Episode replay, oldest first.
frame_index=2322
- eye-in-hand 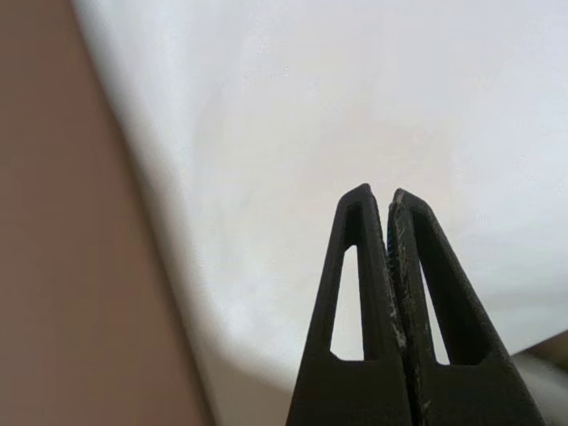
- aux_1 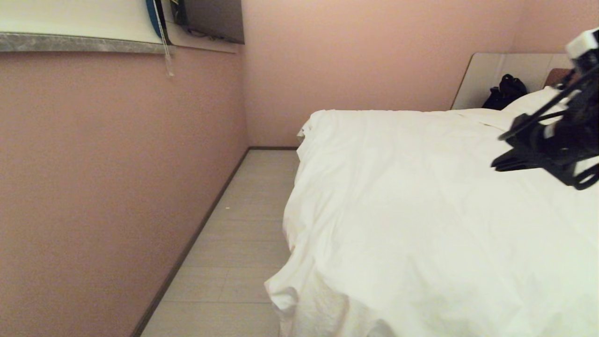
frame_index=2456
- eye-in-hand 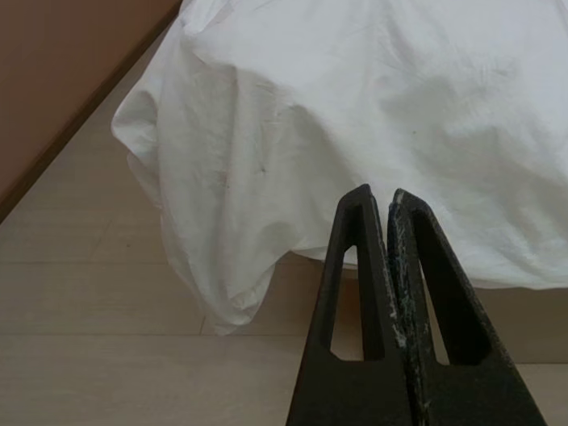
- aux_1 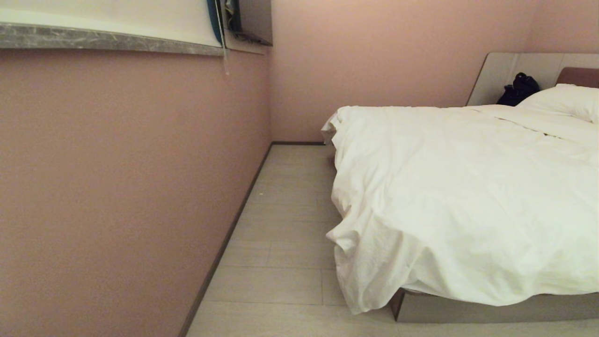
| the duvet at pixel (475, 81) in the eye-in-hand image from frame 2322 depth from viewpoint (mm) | 302 |
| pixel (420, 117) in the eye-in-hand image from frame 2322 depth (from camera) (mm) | 318 |
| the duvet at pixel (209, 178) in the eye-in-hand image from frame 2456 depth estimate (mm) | 568 |
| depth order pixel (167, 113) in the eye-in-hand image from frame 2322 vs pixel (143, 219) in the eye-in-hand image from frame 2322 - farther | pixel (143, 219) in the eye-in-hand image from frame 2322 |
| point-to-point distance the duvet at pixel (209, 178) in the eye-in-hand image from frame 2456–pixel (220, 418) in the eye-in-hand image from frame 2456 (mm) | 468 |
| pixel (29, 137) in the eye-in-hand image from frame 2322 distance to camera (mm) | 1247 |
